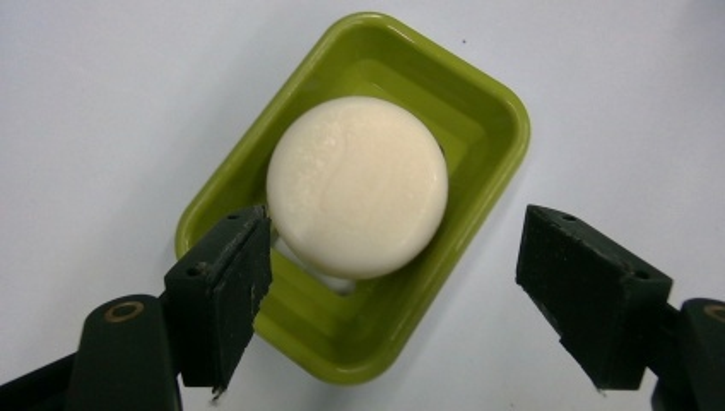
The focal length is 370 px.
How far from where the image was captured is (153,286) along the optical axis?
16.5 cm

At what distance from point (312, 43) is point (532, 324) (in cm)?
17.5

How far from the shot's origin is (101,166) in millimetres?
182

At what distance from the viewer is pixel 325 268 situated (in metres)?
0.129

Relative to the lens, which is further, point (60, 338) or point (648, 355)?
point (60, 338)

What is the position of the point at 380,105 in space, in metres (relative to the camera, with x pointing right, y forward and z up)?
(0.007, 0.139, 0.038)

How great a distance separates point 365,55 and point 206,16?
96 mm

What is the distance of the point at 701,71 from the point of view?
190mm

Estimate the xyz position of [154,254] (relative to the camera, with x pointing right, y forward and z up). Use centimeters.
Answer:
(-9.6, 17.0, -2.2)

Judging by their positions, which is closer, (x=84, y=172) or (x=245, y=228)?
(x=245, y=228)

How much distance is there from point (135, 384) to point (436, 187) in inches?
4.11

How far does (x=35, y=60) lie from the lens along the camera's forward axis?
196 mm

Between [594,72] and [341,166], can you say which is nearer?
[341,166]

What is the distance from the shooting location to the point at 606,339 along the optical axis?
6.9cm

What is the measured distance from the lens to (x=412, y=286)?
0.449 ft

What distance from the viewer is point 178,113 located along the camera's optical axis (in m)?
0.187

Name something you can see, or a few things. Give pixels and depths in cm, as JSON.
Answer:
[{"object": "green soap dish", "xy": [503, 129], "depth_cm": 15.3}, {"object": "round cream soap bar", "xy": [358, 184], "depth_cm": 13.0}]
